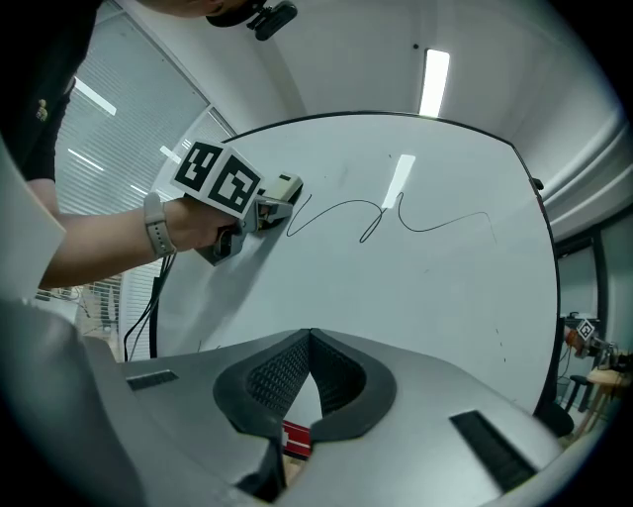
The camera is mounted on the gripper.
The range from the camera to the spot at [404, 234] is 0.236 m.
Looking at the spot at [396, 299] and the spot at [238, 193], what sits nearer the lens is the spot at [238, 193].
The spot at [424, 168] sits 0.253 m from the camera.
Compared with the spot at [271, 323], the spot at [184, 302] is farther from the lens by 0.062 m.
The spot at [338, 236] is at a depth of 0.262 m.
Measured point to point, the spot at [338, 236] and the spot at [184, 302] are 0.430 m apart.
